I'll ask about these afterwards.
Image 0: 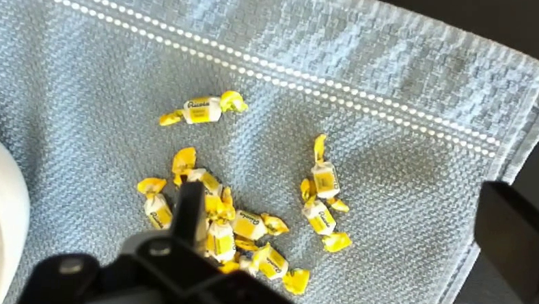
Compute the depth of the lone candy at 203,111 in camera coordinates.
31.1 cm

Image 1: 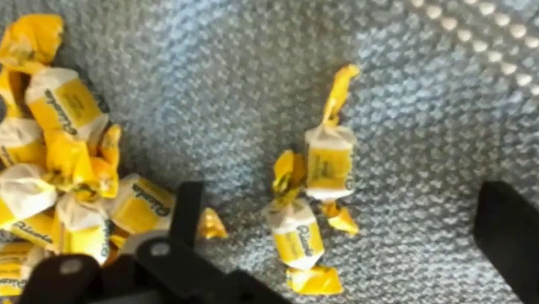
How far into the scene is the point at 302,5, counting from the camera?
13.9 cm

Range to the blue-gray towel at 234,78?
14.8 cm

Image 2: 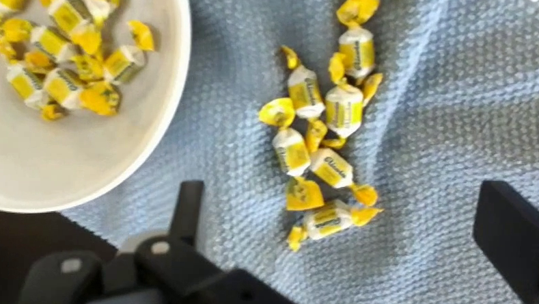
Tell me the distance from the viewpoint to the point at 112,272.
11.3 cm

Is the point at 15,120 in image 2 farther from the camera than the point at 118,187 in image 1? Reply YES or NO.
YES

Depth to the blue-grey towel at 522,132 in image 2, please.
26.3 cm

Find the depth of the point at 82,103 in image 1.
14.5 cm

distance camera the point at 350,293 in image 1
18.0 cm

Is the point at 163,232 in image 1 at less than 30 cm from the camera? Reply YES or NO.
YES

